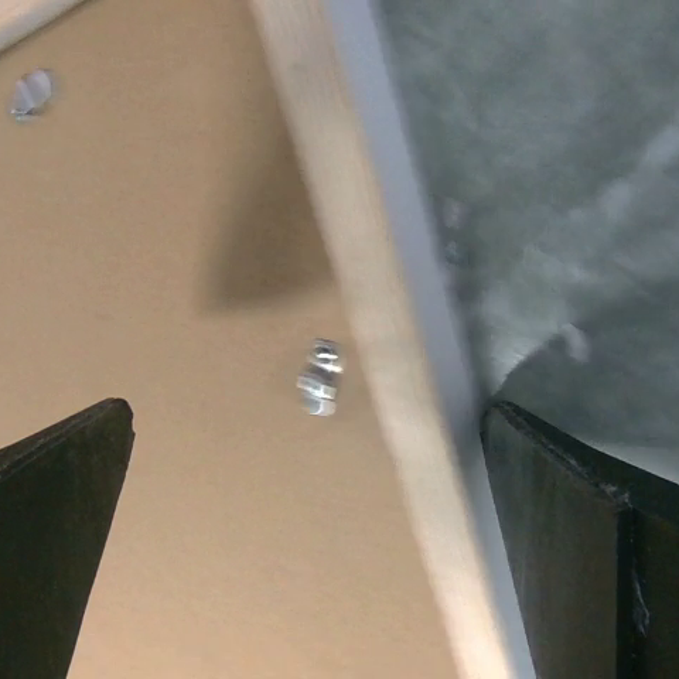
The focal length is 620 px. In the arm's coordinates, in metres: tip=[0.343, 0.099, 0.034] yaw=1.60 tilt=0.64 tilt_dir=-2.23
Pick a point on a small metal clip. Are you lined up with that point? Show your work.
Small metal clip: pixel (323, 371)
Spot straight below the gripper: (342, 382)
Offset right in the image ≈ -0.006 m
Offset up in the image ≈ 0.001 m
Image right, in the arm's axes = (cos(yaw), sin(yaw)) = (cos(1.60), sin(1.60)) = (-0.029, 1.000)
Image up, in the arm's axes = (-sin(yaw), cos(yaw)) = (-1.000, -0.029)
Move = offset right * image right + offset up * image up = -0.006 * (-0.029, 1.000) + 0.001 * (-1.000, -0.029) = (-0.001, -0.006) m
Goal = tip + move = (0.343, 0.099) + (-0.001, -0.006) = (0.342, 0.093) m
Length of the move = sqrt((-0.001)^2 + (-0.006)^2) = 0.006 m
Lined up (within 0.02 m)? 0.006 < 0.02, so yes
